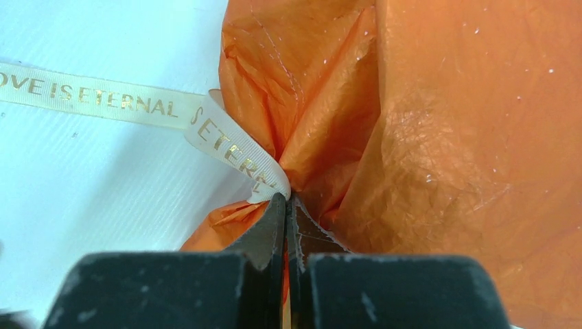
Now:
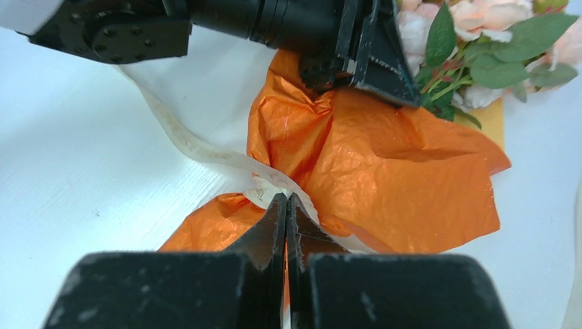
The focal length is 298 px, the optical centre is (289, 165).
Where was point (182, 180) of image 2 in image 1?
hidden
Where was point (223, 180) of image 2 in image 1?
hidden
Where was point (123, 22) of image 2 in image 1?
moved
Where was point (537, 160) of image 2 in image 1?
out of view
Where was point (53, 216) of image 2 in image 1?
out of view
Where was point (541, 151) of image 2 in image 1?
out of view
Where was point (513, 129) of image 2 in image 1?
out of view
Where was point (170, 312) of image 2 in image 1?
on the gripper
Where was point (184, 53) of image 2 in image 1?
moved
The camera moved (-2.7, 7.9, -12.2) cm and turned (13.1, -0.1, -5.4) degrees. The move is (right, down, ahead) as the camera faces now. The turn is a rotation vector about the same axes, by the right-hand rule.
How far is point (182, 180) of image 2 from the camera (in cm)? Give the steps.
Match in image 1: hidden, so can't triangulate
Estimated depth ≈ 28.7 cm
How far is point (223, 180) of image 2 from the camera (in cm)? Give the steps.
Match in image 1: hidden, so can't triangulate
Estimated depth ≈ 28.9 cm
